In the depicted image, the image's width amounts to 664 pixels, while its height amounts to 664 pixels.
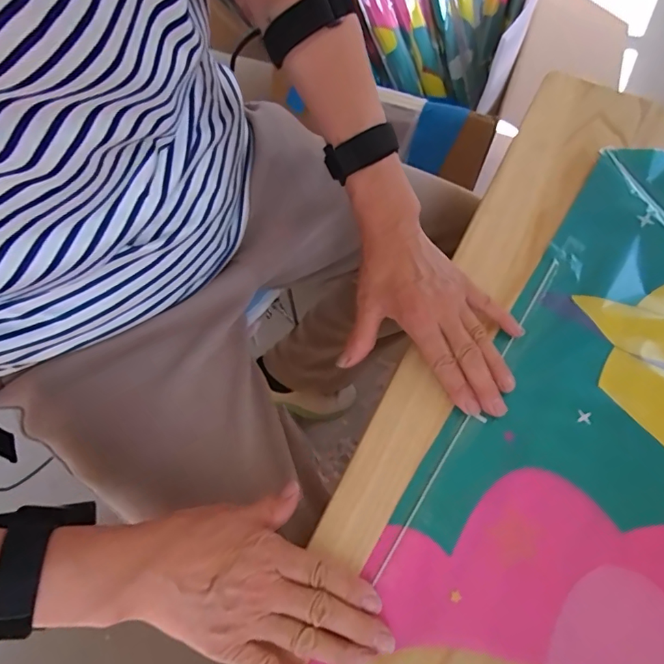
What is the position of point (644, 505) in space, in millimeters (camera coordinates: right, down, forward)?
(241, 134, 359)

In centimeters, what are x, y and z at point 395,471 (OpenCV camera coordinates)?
(5.0, 11.1, 37.2)

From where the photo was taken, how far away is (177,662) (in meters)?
0.777

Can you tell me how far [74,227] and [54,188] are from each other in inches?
1.55

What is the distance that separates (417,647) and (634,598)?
0.161 metres

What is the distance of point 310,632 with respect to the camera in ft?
1.014

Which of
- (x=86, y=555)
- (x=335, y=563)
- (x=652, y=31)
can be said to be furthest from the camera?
(x=652, y=31)

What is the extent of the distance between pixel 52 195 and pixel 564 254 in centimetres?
42.4

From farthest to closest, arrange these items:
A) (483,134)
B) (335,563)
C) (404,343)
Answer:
(404,343)
(483,134)
(335,563)

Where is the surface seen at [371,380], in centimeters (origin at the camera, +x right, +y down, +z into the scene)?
(8.0, 9.7, 93.0)

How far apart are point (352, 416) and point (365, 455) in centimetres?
53.1

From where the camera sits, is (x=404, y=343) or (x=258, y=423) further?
(x=404, y=343)

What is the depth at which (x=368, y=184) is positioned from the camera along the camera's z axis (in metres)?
0.381

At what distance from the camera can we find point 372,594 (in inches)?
12.86

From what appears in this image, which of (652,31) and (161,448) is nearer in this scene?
(161,448)

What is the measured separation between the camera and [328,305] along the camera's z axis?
2.346ft

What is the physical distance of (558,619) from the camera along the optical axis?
0.330m

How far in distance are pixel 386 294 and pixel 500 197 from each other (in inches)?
7.53

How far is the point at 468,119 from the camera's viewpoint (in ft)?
2.459

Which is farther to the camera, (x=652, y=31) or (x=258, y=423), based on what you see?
(x=652, y=31)

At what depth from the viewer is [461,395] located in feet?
1.262

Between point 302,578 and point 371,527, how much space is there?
0.209ft

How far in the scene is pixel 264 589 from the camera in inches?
12.11
